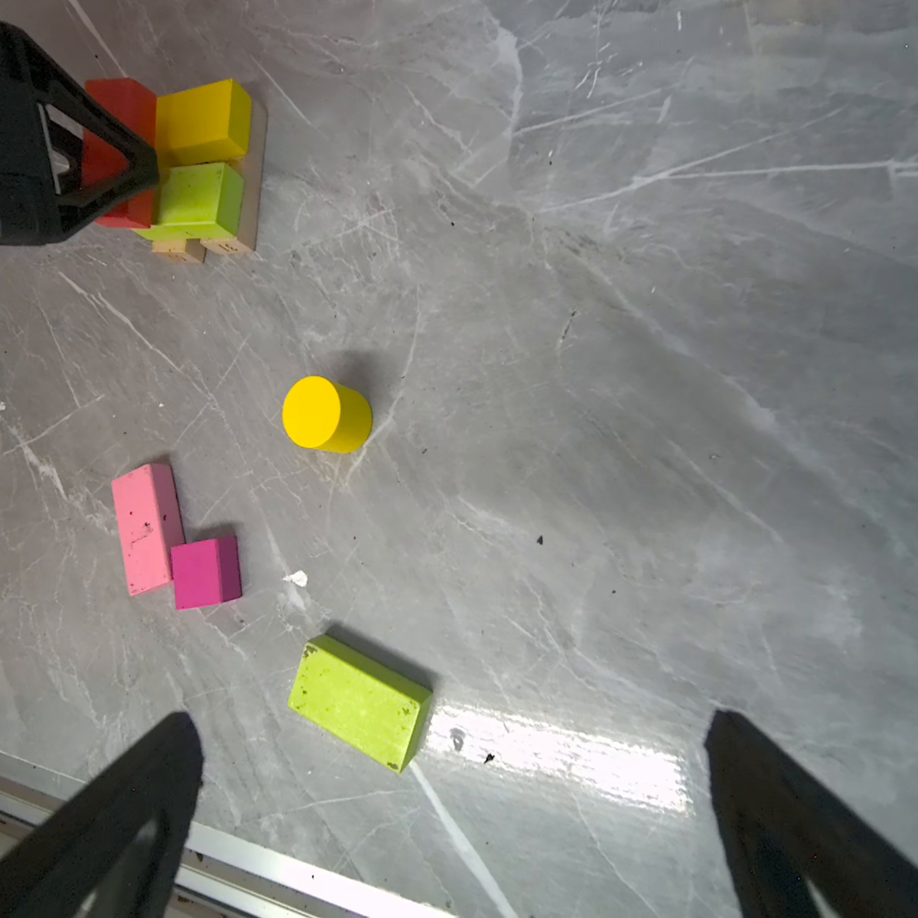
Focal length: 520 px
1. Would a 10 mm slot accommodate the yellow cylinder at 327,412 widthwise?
no
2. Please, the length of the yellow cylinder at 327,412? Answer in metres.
0.040 m
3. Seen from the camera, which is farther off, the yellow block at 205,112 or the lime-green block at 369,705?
the yellow block
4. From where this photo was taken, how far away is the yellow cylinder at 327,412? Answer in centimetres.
22.4 cm
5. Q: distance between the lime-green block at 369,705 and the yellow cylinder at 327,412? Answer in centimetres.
12.0 cm
